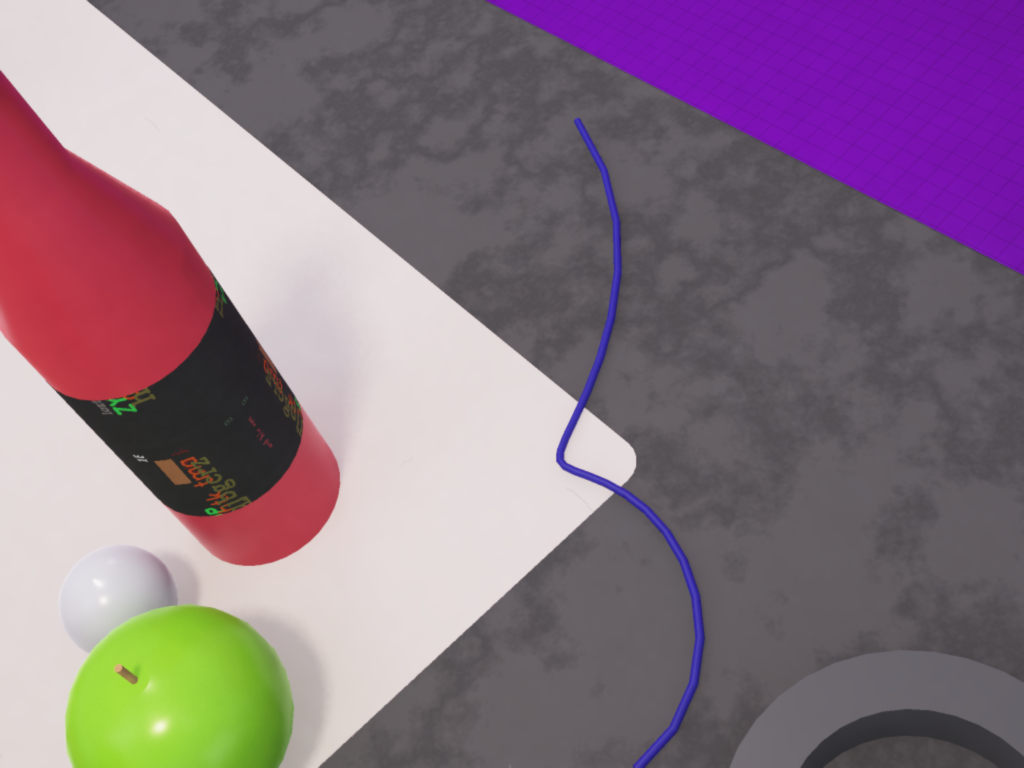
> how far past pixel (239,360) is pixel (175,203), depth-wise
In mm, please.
approx. 185 mm
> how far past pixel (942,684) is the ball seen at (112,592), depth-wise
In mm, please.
approx. 64 mm
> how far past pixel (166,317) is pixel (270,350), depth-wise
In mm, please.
approx. 160 mm
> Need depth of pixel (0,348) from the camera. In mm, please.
approx. 564 mm
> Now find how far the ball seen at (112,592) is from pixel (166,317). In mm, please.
approx. 117 mm
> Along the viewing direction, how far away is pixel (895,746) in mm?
approx. 386 mm
